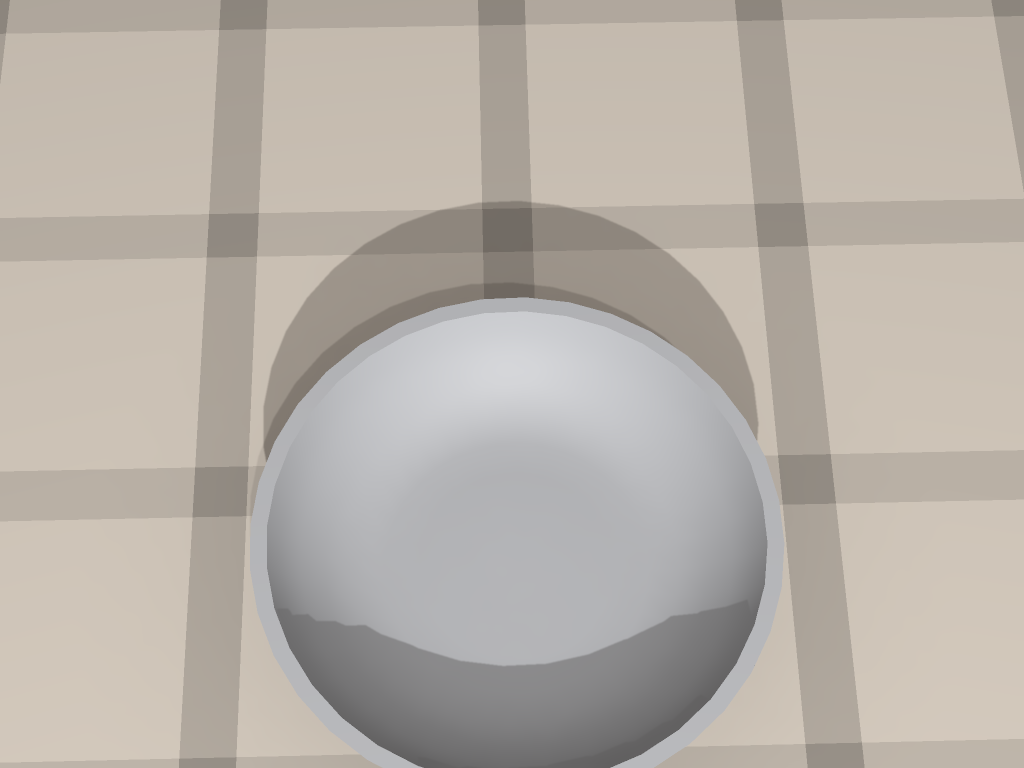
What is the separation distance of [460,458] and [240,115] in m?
0.094

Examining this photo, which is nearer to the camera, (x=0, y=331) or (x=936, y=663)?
(x=936, y=663)

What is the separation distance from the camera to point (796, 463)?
0.344m

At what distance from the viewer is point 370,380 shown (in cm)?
33.3

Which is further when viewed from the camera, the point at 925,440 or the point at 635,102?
the point at 635,102

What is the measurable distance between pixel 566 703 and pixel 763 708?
0.120 feet

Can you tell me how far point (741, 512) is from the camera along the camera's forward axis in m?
0.324

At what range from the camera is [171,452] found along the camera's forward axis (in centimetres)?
34.4

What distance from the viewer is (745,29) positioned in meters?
0.387

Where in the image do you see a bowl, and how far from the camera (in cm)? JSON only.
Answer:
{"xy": [516, 543], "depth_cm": 33.2}

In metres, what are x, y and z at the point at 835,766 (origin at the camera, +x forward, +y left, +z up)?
(0.319, -0.058, -0.069)

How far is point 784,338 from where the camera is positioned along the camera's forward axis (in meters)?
0.355

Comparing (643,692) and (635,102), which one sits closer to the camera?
(643,692)

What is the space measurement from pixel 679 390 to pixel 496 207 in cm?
6.3

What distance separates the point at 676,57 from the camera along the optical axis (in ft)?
1.259

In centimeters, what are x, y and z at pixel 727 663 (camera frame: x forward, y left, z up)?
(30.9, -3.8, -4.9)

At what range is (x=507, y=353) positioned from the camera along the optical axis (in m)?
0.339

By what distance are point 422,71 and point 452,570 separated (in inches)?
4.53
